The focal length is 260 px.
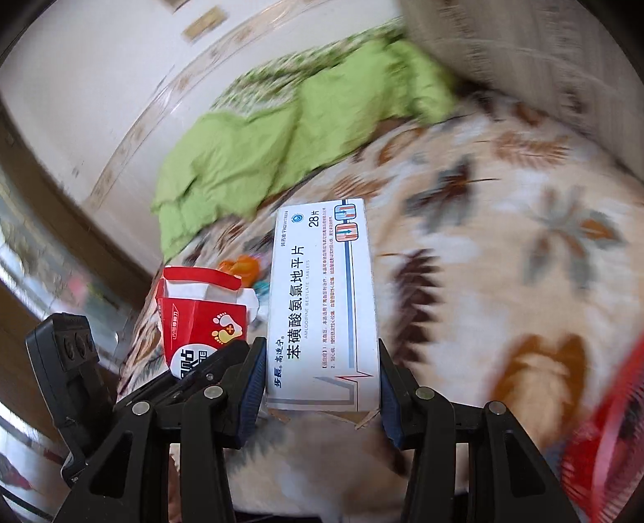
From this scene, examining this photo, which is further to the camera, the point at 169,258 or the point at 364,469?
the point at 169,258

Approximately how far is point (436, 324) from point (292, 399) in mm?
162

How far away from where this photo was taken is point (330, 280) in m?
0.113

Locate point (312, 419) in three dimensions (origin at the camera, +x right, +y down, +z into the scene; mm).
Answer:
(-8, 149, 207)

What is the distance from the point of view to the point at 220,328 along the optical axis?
0.554 feet

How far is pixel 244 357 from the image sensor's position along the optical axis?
0.544 feet

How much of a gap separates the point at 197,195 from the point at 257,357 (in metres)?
0.706

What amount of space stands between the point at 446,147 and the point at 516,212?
219 millimetres

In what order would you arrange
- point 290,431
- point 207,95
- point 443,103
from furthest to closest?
point 207,95 → point 443,103 → point 290,431

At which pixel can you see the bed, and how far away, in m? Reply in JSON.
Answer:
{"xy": [507, 248], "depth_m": 0.211}

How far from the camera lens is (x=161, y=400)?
11.1cm

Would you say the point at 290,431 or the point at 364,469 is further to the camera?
the point at 290,431

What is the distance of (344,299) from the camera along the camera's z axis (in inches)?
4.22

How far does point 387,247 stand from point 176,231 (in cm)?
72.7

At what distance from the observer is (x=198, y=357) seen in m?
0.153

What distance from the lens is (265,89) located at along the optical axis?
24.68 inches

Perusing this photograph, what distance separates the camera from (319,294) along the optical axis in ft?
0.363

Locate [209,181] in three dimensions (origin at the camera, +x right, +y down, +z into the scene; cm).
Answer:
(-31.5, -22.8, 64.2)
